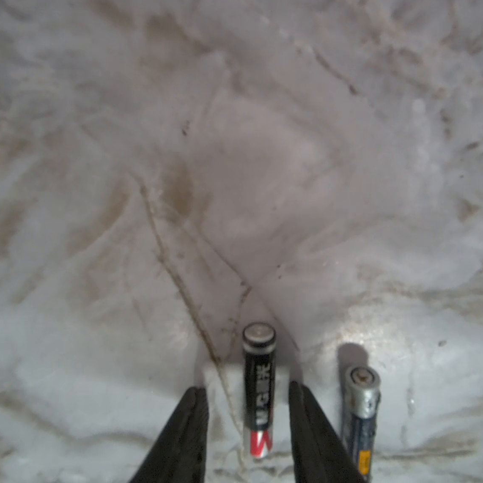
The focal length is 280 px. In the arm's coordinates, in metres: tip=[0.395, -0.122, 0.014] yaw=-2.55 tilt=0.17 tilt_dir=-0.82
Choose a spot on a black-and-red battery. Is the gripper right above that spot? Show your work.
Black-and-red battery: pixel (256, 383)
Spot straight below the gripper: (250, 401)
Error right in the image ≈ 0.002 m
Error up in the image ≈ 0.014 m
Image right, in the arm's axes = (cos(yaw), sin(yaw)) = (cos(-2.55), sin(-2.55)) = (-0.830, -0.558)
Image up, in the arm's axes = (-sin(yaw), cos(yaw)) = (0.558, -0.830)
Move = error right × image right + error up × image up = 0.002 × (-0.830, -0.558) + 0.014 × (0.558, -0.830) = (0.006, -0.013) m
Goal = tip + move = (0.395, -0.122) + (0.006, -0.013) = (0.401, -0.135) m
Distance to move = √(0.006² + (-0.013)²) = 0.014 m
Lined up (within 0.02 m)? 0.014 < 0.02, so yes
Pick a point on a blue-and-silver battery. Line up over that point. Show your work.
Blue-and-silver battery: pixel (361, 411)
Spot straight below the gripper: (250, 401)
Error right in the image ≈ 0.035 m
Error up in the image ≈ 0.003 m
Image right, in the arm's axes = (cos(yaw), sin(yaw)) = (cos(-2.55), sin(-2.55)) = (-0.830, -0.558)
Image up, in the arm's axes = (-sin(yaw), cos(yaw)) = (0.558, -0.830)
Move = error right × image right + error up × image up = 0.035 × (-0.830, -0.558) + 0.003 × (0.558, -0.830) = (-0.027, -0.022) m
Goal = tip + move = (0.395, -0.122) + (-0.027, -0.022) = (0.368, -0.144) m
Distance to move = √((-0.027)² + (-0.022)²) = 0.035 m
Lined up before moving (within 0.02 m)? 0.035 ≥ 0.02, so no
